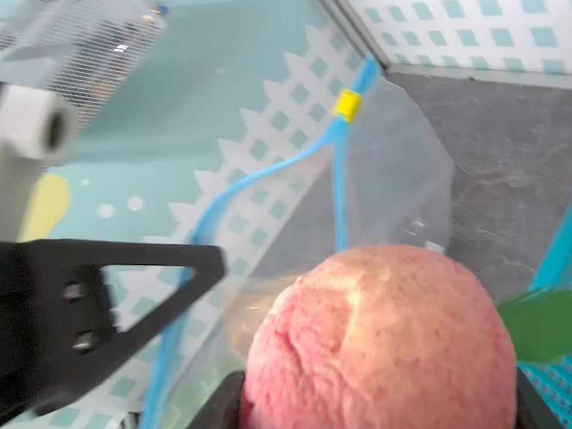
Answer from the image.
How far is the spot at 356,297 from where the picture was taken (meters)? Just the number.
0.078
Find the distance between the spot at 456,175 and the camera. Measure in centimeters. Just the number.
47.4
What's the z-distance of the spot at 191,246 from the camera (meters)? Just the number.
0.218
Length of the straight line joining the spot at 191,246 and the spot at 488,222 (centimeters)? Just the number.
33.6
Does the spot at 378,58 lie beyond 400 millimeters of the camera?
yes
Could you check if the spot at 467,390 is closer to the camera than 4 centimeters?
no
